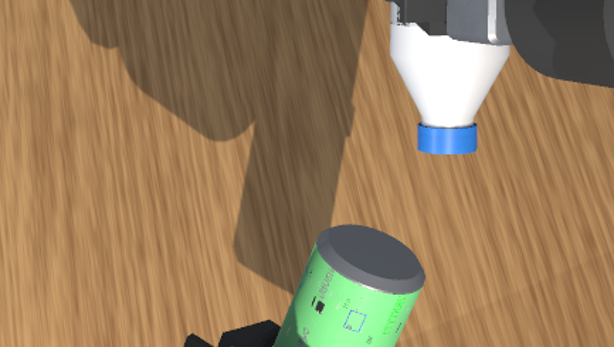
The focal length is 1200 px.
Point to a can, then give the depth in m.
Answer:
[346,319], 0.545 m

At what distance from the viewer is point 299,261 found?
76.5cm

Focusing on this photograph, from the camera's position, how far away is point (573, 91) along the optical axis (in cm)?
83.0

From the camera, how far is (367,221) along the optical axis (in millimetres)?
780

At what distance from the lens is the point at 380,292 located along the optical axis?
538 millimetres

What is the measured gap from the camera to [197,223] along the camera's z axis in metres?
0.776
